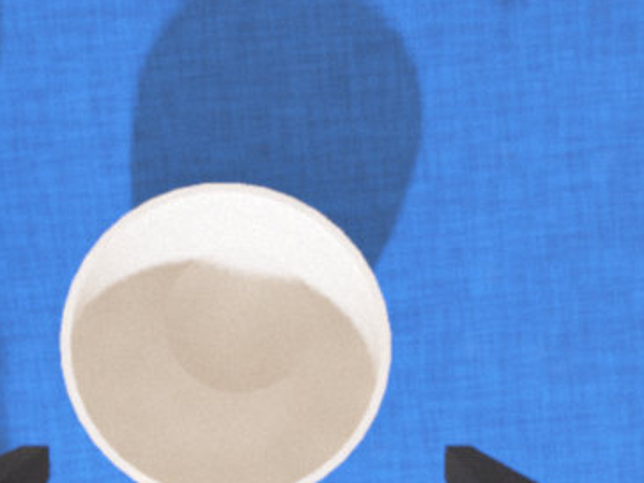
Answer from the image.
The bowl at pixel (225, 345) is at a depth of 256 millimetres.
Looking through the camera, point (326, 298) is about 248 millimetres away.
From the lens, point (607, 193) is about 259 millimetres away.
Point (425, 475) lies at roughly 267 millimetres from the camera.
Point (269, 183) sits 254 millimetres from the camera.
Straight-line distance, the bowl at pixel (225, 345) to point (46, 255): 81 millimetres.
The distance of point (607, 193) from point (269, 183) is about 134 millimetres.
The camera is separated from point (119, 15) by 246 millimetres.
